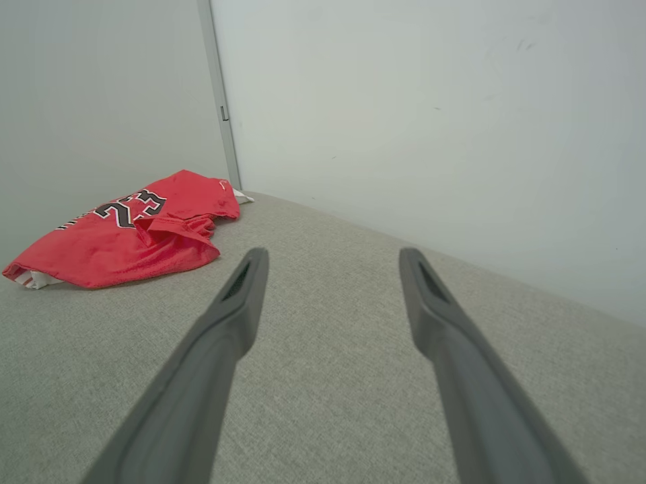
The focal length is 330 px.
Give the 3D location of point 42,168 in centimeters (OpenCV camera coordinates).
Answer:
(-51.7, -13.6, 59.6)

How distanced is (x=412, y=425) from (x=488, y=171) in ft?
1.337

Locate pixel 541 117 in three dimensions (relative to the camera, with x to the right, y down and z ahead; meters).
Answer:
(0.293, -0.167, 0.427)

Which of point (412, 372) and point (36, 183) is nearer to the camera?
point (412, 372)

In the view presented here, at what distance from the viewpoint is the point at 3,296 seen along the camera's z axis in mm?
366

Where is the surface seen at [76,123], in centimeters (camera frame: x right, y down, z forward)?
(-46.7, -22.5, 61.4)

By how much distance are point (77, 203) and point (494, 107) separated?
30.50 inches

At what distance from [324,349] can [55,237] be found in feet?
1.177

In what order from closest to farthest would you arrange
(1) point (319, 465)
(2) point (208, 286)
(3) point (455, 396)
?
(3) point (455, 396) → (1) point (319, 465) → (2) point (208, 286)

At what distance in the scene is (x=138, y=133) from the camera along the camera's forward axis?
2.304 feet

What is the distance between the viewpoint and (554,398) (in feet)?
0.792

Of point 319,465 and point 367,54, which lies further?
point 367,54

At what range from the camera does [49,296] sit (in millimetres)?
360

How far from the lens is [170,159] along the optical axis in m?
0.773

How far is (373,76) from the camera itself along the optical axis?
558 millimetres

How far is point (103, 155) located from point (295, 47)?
1.454 feet

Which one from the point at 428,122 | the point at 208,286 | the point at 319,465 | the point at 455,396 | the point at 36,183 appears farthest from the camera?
the point at 36,183

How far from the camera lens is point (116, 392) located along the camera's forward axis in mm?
255

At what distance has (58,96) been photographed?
1.904 feet

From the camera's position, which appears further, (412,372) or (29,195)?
(29,195)

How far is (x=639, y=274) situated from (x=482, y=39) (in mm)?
383

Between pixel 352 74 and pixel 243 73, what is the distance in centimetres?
30.4

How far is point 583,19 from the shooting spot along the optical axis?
36.2cm
